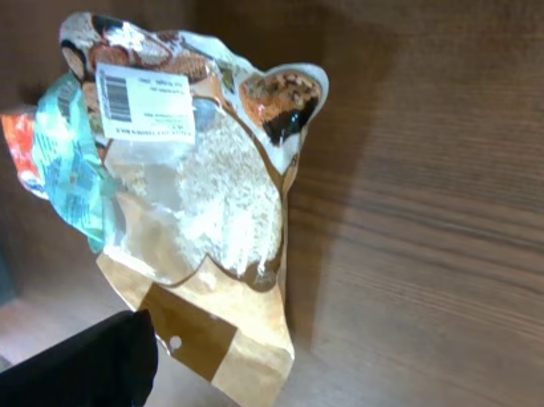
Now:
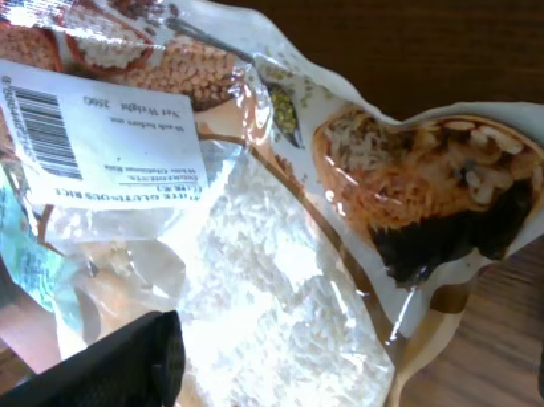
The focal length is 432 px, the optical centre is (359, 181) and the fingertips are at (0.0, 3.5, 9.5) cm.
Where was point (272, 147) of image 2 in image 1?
[224, 97]
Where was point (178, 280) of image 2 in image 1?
[175, 190]
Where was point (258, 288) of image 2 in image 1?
[218, 174]
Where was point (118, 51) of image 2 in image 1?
[156, 57]
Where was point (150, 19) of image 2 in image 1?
[173, 42]
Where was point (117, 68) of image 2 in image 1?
[155, 65]
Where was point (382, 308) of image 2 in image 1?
[270, 161]
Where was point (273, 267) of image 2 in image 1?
[225, 159]
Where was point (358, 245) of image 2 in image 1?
[258, 132]
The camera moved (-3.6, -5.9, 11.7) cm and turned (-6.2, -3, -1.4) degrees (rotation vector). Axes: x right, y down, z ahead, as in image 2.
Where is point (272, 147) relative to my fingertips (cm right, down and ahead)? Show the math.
Match in image 1: (224, 97)
Lens distortion: small
Without the rotation = (224, 97) rotated by (6.2, 3, 1.4) degrees = (248, 46)
Shift in y = 46 − 147 = -101 px
Pixels from centre = 46 − 181 = -135 px
Depth = (focal length × move down − pixels from centre × move ahead) / shift = (432 × (-5.9) − (-135) × 11.7) / (-101) = (-2548.8 − (-1579.5)) / (-101) = -969.3 / (-101) = 9.6 cm
Right of the camera = (x − centre x) × depth / focal length = (272 − 359) × 9.6 / 432 = -1.9 cm
Down from the camera = (y − centre y) × depth / focal length = (147 − 181) × 9.6 / 432 = -0.8 cm
From the fingertips = (right, down, depth) − fingertips = (-1.9, -0.8, 9.6) − (0.0, 3.5, 9.5) = (-1.9, -4.3, 0.1) cm
Is that point where the fingertips would close? no
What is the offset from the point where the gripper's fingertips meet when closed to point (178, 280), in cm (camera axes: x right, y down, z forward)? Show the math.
Match in image 1: (175, 190)
Lens distortion: small
Without the rotation = (175, 190) rotated by (6.2, 3, 1.4) degrees = (201, 139)
Shift in y = 139 − 280 = -141 px
Pixels from centre = 139 − 181 = -42 px
Depth = (focal length × move down − pixels from centre × move ahead) / shift = (432 × (-5.9) − (-42) × 11.7) / (-141) = (-2548.8 − (-491.4)) / (-141) = -2057.4 / (-141) = 14.6 cm
Right of the camera = (x − centre x) × depth / focal length = (178 − 359) × 14.6 / 432 = -6.1 cm
Down from the camera = (y − centre y) × depth / focal length = (280 − 181) × 14.6 / 432 = 3.3 cm
From the fingertips = (right, down, depth) − fingertips = (-6.1, 3.3, 14.6) − (0.0, 3.5, 9.5) = (-6.1, -0.2, 5.1) cm
Is that point where the fingertips would close? no
